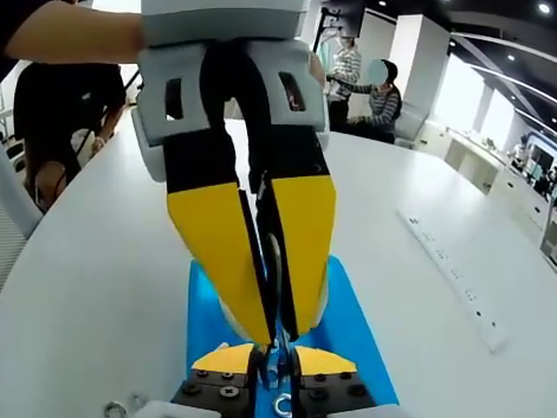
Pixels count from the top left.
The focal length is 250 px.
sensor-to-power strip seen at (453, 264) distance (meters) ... 0.318
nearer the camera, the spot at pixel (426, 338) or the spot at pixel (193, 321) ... spot at pixel (193, 321)
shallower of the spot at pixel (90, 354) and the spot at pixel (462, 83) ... spot at pixel (90, 354)
